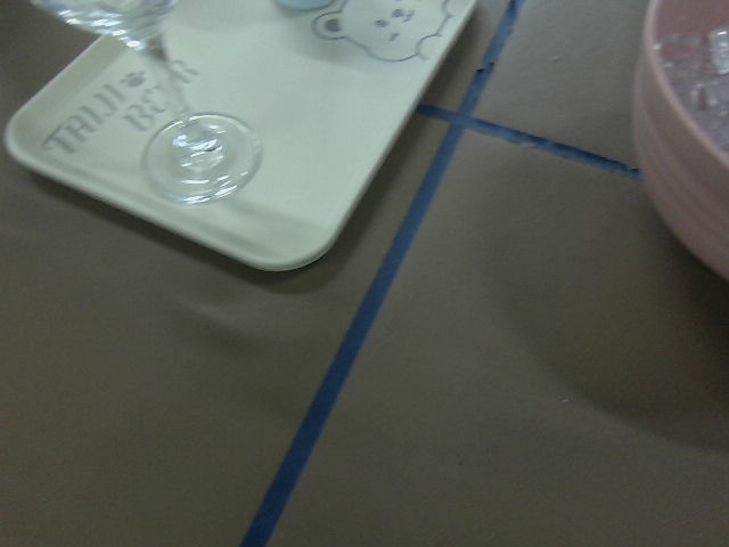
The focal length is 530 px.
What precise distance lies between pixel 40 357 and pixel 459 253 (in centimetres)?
23.3

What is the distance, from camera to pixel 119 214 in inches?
12.53

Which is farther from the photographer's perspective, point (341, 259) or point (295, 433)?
point (341, 259)

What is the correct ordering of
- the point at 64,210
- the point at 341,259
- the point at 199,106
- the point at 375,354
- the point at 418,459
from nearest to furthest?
the point at 418,459, the point at 375,354, the point at 341,259, the point at 64,210, the point at 199,106

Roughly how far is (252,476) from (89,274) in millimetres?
150

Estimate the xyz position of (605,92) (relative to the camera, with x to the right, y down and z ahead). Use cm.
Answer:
(15.7, -12.0, 34.5)

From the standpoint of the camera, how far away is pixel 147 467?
0.838 feet

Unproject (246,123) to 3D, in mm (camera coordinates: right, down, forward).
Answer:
(-78, -101, 349)

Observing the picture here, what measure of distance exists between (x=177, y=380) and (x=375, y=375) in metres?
0.102

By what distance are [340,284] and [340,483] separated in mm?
102

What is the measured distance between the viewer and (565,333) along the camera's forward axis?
0.274 m

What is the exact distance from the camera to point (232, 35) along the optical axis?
0.388 meters

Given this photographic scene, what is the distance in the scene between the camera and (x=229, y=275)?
297mm

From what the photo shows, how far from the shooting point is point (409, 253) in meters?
0.297

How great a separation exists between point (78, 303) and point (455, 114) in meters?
0.254

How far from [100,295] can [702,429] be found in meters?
0.317

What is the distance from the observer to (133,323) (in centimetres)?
28.7

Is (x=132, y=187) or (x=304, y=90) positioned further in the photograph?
(x=304, y=90)

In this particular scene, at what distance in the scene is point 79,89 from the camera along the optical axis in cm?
36.4

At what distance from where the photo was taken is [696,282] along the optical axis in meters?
0.284

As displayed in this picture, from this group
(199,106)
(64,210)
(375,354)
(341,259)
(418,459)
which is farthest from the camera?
(199,106)

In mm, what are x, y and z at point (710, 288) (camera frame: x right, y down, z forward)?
(184, 7, 282)

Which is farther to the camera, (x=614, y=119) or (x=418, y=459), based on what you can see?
(x=614, y=119)
